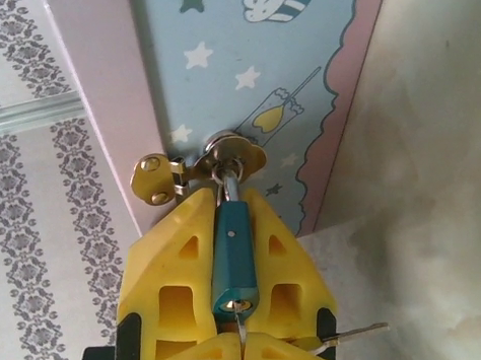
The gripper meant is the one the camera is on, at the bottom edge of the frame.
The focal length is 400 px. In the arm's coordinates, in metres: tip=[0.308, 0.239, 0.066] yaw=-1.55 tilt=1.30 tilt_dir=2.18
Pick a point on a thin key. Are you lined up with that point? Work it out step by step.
Thin key: pixel (239, 319)
Spot straight below the gripper: (448, 279)
Gap right in the picture ~ -0.008 m
Gap up in the picture ~ -0.001 m
Picture right, in the arm's axes = (cos(yaw), sin(yaw)) = (cos(-1.55), sin(-1.55)) = (0.021, -1.000)
Picture up, in the arm's axes = (-sin(yaw), cos(yaw)) = (1.000, 0.021)
Move = gap right * picture right + gap up * picture up = -0.008 * (0.021, -1.000) + (-0.001) * (1.000, 0.021) = (-0.001, 0.008) m
New position = tip + move = (0.308, 0.239) + (-0.001, 0.008) = (0.307, 0.247) m
Distance to move = sqrt((-0.001)**2 + 0.008**2) = 0.008 m
Lined up (within 0.02 m)? 0.008 < 0.02, so yes
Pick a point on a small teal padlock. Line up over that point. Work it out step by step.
Small teal padlock: pixel (236, 255)
Spot straight below the gripper: (448, 279)
Gap right in the picture ~ -0.020 m
Gap up in the picture ~ 0.011 m
Picture right, in the arm's axes = (cos(yaw), sin(yaw)) = (cos(-1.55), sin(-1.55)) = (0.021, -1.000)
Picture up, in the arm's axes = (-sin(yaw), cos(yaw)) = (1.000, 0.021)
Move = gap right * picture right + gap up * picture up = -0.020 * (0.021, -1.000) + 0.011 * (1.000, 0.021) = (0.011, 0.020) m
New position = tip + move = (0.308, 0.239) + (0.011, 0.020) = (0.319, 0.259) m
Distance to move = sqrt(0.011**2 + 0.020**2) = 0.023 m
Lined up already (within 0.02 m)? 0.023 >= 0.02, so no
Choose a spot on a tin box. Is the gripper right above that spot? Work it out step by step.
Tin box: pixel (251, 57)
Spot straight below the gripper: (448, 279)
Gap right in the picture ~ -0.054 m
Gap up in the picture ~ 0.037 m
Picture right, in the arm's axes = (cos(yaw), sin(yaw)) = (cos(-1.55), sin(-1.55)) = (0.021, -1.000)
Picture up, in the arm's axes = (-sin(yaw), cos(yaw)) = (1.000, 0.021)
Move = gap right * picture right + gap up * picture up = -0.054 * (0.021, -1.000) + 0.037 * (1.000, 0.021) = (0.036, 0.055) m
New position = tip + move = (0.308, 0.239) + (0.036, 0.055) = (0.344, 0.294) m
Distance to move = sqrt(0.036**2 + 0.055**2) = 0.066 m
Lined up (within 0.02 m)? 0.066 >= 0.02, so no
